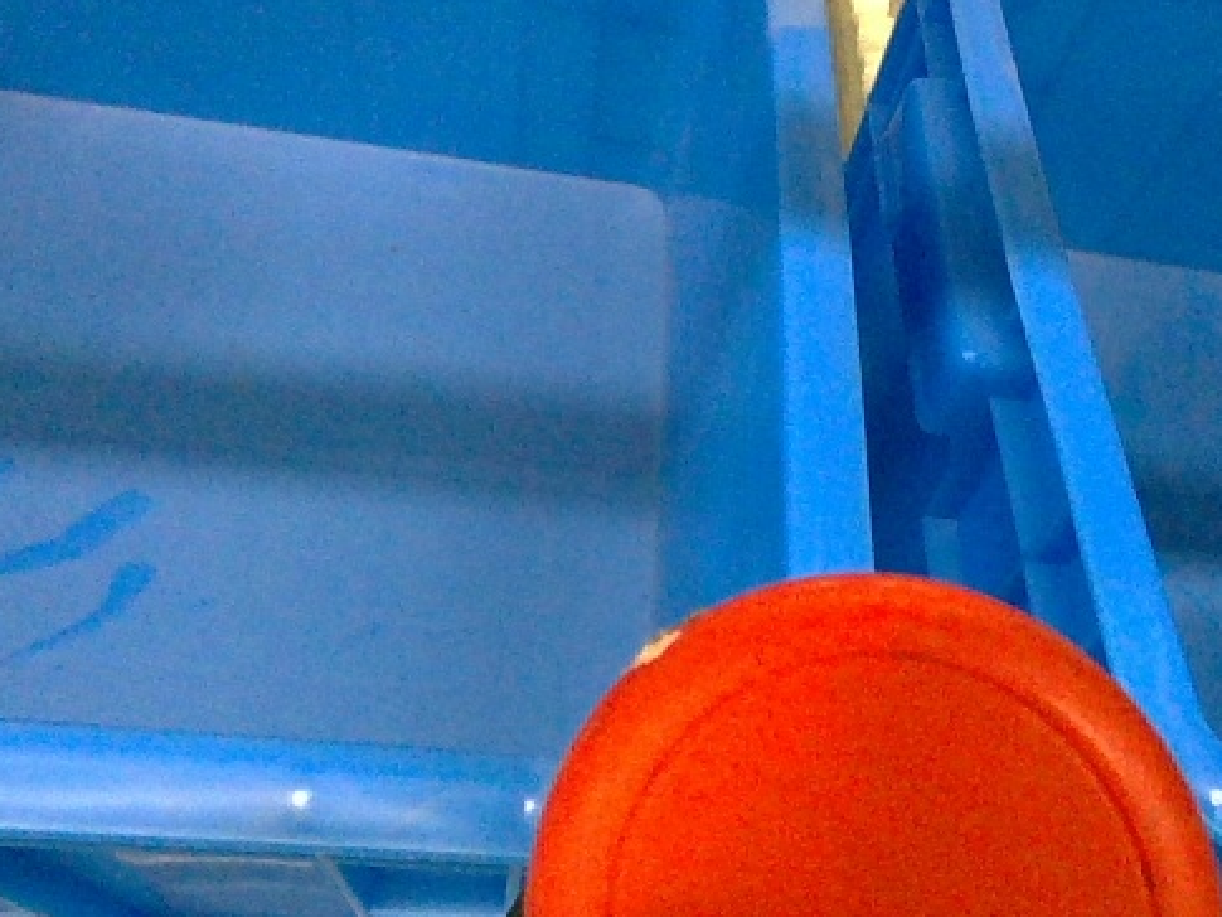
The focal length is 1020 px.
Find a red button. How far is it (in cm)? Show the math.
Location: (867, 832)
Edges: (542, 827), (1200, 827)
Size in pixels = 1200 − 542 = 658 px
Physical size ≈ 4.1 cm
Depth = focal length × physical size / size in pixels = 1020 × 4.1 / 658 = 6.4 cm
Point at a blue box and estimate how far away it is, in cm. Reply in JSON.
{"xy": [1177, 170], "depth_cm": 41.8}
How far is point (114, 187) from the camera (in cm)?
37.6
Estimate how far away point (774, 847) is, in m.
0.062
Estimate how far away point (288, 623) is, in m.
0.310
